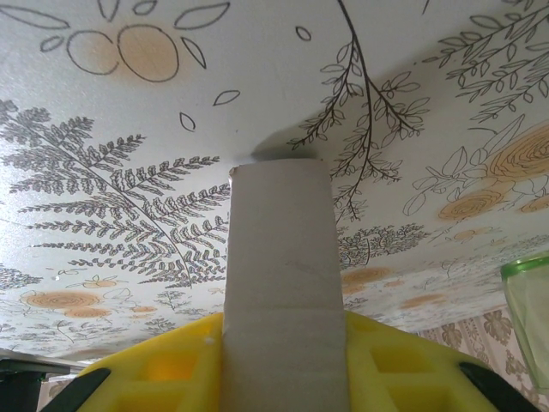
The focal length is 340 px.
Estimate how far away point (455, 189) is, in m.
0.133
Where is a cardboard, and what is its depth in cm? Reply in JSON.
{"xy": [285, 364], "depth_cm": 7.4}
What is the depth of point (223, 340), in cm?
7.5
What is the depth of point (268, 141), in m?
0.091
